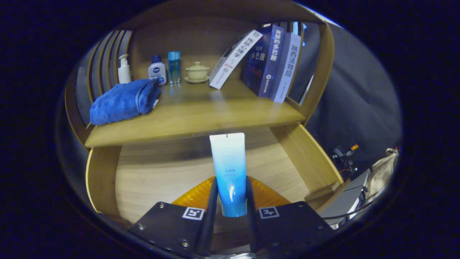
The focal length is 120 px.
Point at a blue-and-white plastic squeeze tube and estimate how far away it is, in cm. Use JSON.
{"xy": [228, 172], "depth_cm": 12.1}
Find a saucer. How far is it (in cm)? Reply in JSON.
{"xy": [197, 81], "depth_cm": 32.5}
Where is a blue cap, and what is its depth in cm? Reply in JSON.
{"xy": [156, 59], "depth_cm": 23.8}
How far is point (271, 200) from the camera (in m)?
0.082
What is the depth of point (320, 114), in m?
0.851
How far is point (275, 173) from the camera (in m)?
0.258
